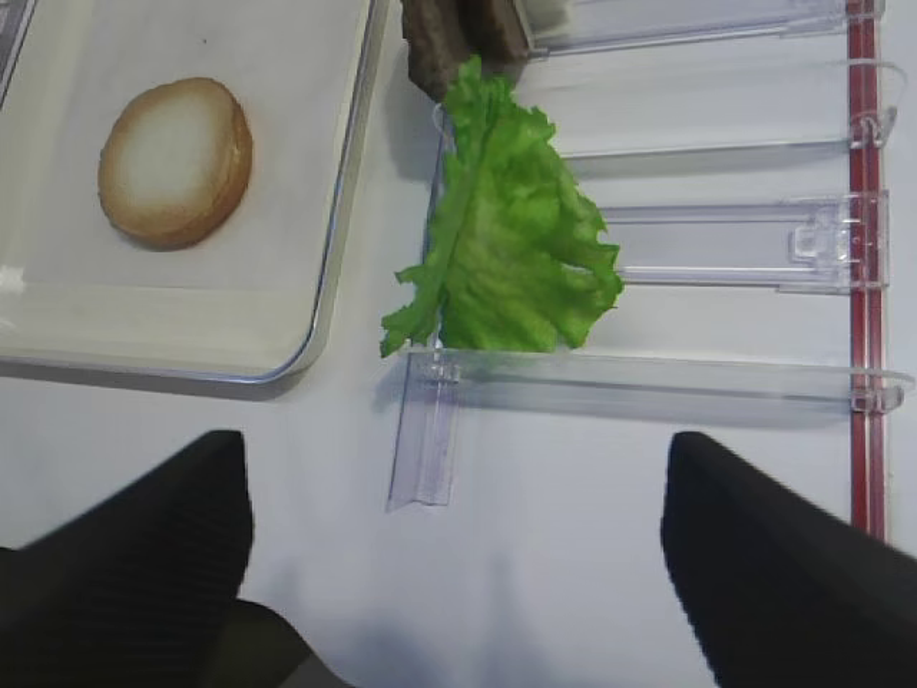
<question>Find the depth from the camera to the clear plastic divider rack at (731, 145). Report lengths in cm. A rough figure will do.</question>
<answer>30</answer>
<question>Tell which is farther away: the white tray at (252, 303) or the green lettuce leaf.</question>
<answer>white tray</answer>
